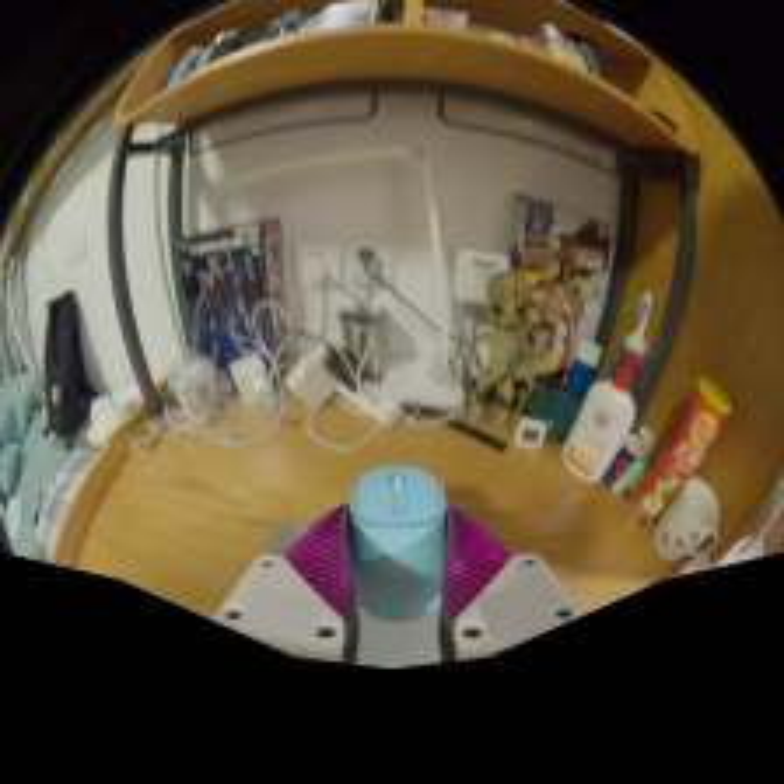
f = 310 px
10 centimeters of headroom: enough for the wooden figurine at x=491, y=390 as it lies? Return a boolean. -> False
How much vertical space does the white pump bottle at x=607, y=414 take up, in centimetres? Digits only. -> 16.0
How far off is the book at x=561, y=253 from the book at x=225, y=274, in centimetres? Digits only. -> 57.0
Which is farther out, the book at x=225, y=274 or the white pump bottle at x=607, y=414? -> book
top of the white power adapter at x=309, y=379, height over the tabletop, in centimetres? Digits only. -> 9.8
